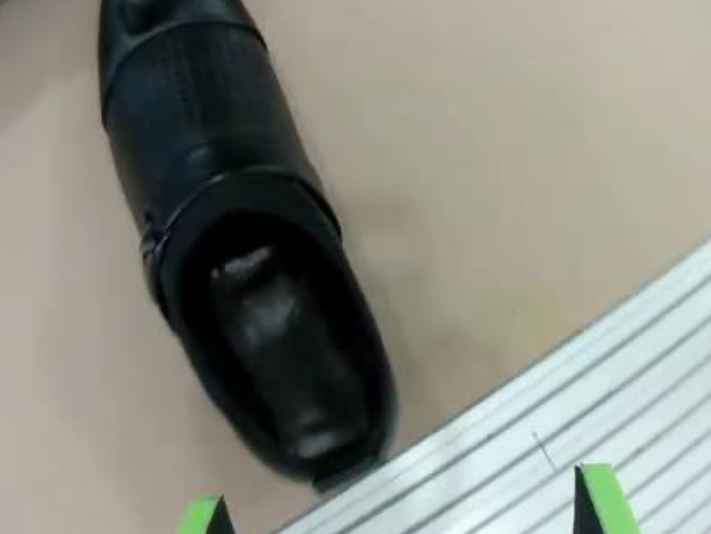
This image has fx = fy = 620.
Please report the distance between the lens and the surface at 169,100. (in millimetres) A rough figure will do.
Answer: 243 mm.
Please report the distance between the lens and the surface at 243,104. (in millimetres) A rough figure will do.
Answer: 245 mm.
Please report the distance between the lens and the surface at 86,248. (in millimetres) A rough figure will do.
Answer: 300 mm.
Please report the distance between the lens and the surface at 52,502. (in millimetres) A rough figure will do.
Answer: 301 mm.
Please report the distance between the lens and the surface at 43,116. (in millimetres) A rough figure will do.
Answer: 296 mm.
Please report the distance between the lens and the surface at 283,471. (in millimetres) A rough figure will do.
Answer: 226 mm.
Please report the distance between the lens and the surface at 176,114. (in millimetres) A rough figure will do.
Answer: 240 mm.
